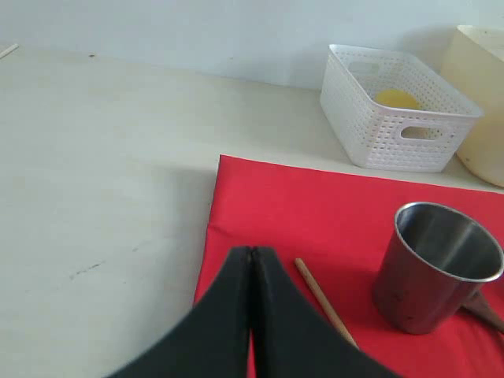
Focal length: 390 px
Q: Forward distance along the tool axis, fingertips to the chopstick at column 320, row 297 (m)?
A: 0.158 m
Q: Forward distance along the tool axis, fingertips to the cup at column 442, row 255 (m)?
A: 0.174 m
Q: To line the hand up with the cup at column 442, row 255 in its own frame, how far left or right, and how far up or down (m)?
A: 0.155 m to the right and 0.105 m down
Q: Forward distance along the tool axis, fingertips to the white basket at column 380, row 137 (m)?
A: 0.343 m
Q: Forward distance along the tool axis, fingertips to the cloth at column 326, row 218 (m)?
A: 0.247 m
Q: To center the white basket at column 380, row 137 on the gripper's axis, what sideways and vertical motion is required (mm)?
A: 152 mm to the right and 52 mm down
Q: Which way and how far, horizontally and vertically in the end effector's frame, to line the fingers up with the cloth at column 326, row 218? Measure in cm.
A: 7.4 cm to the right and 10.9 cm down
